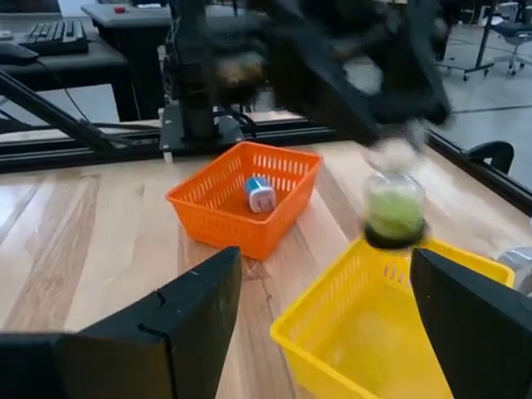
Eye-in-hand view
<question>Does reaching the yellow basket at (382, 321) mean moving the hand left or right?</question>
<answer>right</answer>
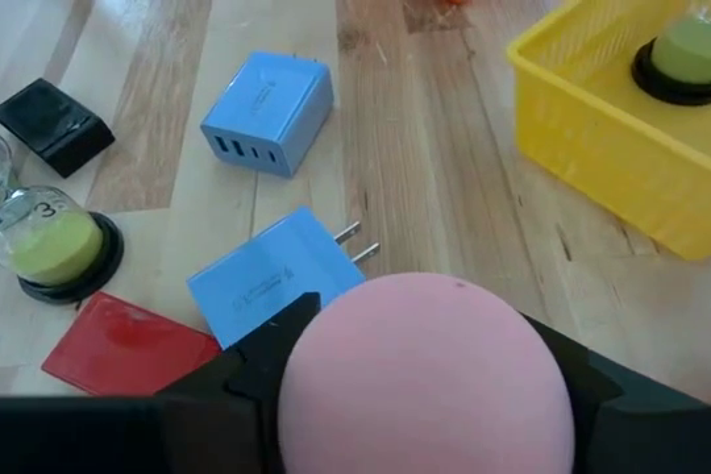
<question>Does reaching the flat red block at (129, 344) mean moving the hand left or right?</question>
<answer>left</answer>
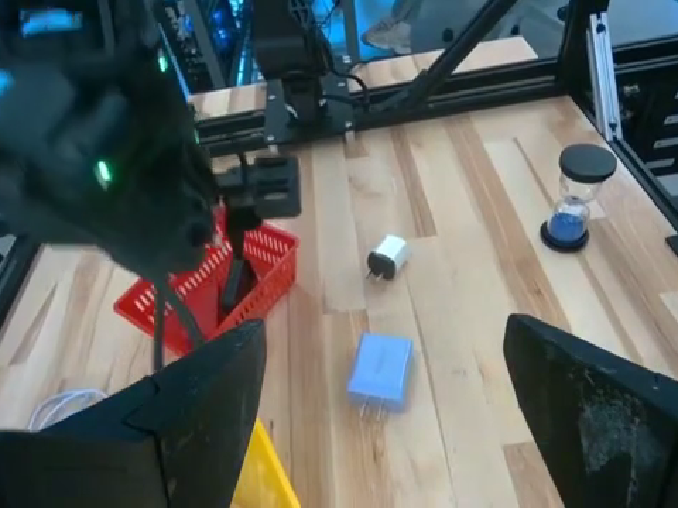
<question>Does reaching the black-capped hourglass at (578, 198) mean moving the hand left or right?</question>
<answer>right</answer>
